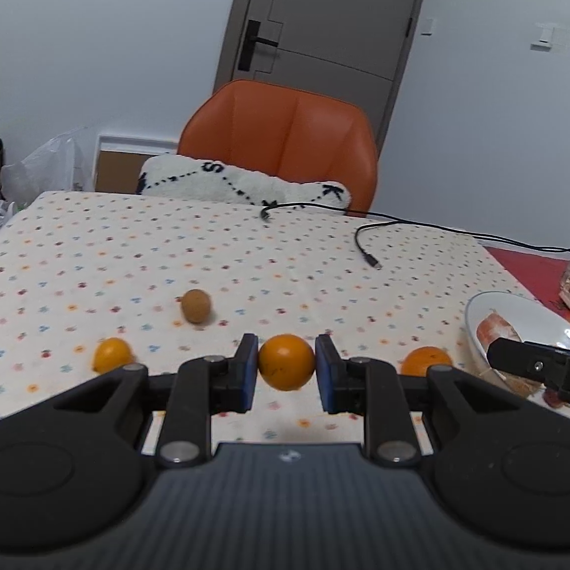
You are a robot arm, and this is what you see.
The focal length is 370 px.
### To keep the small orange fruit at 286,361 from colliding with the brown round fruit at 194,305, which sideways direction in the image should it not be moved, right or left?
left

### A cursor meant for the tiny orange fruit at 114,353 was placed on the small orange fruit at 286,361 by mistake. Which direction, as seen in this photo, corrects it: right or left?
left

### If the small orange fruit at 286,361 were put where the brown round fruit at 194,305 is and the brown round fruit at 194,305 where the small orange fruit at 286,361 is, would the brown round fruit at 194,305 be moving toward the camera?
yes

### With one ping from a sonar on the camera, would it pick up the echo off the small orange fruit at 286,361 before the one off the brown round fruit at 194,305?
yes

